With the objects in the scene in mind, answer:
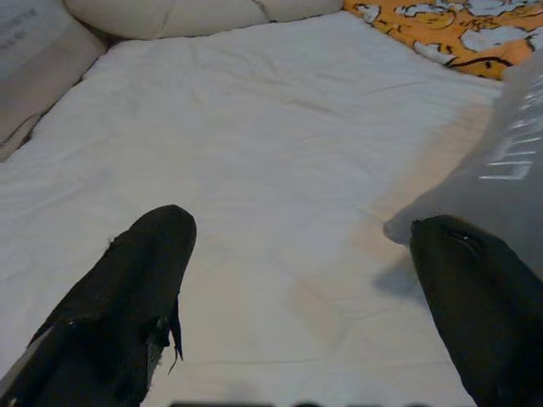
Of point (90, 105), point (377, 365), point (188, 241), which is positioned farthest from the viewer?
point (90, 105)

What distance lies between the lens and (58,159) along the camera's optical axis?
1.540 feet

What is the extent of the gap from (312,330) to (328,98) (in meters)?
0.403

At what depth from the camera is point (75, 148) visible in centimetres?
48.9

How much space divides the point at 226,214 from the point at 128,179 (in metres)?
0.147

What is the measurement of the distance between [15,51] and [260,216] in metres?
0.564

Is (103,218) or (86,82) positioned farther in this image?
(86,82)

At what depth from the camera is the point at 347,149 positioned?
17.26 inches

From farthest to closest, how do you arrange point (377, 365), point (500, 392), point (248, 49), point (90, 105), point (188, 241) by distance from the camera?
point (248, 49)
point (90, 105)
point (377, 365)
point (188, 241)
point (500, 392)

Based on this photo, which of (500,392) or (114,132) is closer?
(500,392)

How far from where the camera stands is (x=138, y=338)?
6.6 centimetres

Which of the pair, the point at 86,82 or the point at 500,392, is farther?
the point at 86,82

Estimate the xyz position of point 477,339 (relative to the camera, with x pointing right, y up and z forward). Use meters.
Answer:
(0.042, -0.028, 0.071)

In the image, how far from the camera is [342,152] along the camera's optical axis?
436mm

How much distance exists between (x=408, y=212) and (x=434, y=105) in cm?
35.5

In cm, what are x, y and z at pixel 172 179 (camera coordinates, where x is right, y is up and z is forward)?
(-12.2, 3.0, 41.4)

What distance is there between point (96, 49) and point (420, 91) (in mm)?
756

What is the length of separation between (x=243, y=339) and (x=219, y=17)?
2.829 feet

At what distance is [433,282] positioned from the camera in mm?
89

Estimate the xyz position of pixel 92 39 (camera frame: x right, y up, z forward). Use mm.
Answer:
(-449, 411, 849)

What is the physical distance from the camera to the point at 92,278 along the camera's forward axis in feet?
0.213

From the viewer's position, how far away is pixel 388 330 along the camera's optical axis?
0.252m

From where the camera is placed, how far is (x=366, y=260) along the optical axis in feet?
0.985
